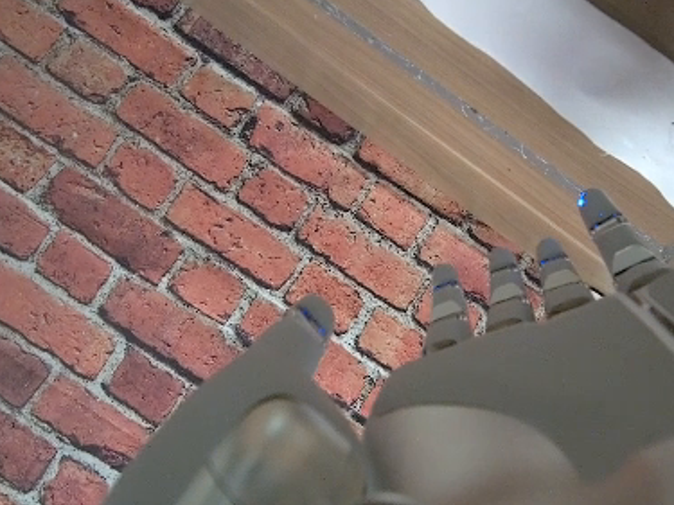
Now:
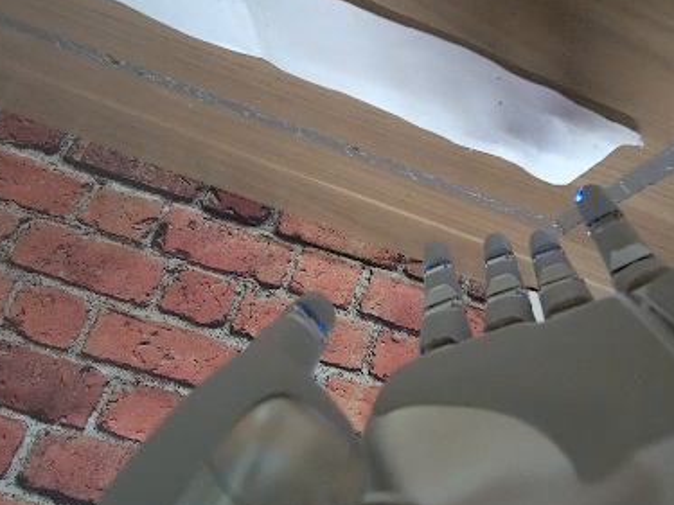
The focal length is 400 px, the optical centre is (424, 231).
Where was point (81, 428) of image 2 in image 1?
[155, 284]
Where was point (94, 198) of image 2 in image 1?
[195, 74]
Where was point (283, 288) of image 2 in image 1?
[350, 212]
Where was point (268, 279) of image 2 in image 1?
[339, 200]
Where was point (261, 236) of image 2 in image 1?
[340, 155]
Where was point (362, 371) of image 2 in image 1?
[406, 312]
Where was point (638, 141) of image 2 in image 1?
out of view
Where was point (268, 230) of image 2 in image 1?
[348, 152]
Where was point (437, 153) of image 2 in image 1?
[564, 144]
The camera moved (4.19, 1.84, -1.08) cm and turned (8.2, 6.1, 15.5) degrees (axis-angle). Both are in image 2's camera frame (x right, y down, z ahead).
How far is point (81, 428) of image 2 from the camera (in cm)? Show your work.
In image 1: (155, 284)
Lens distortion: small, but non-square pixels can throw off triangulation
Estimated depth: about 46.9 cm
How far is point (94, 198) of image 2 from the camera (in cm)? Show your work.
In image 1: (195, 74)
Lens distortion: small, but non-square pixels can throw off triangulation
Estimated depth: about 53.7 cm
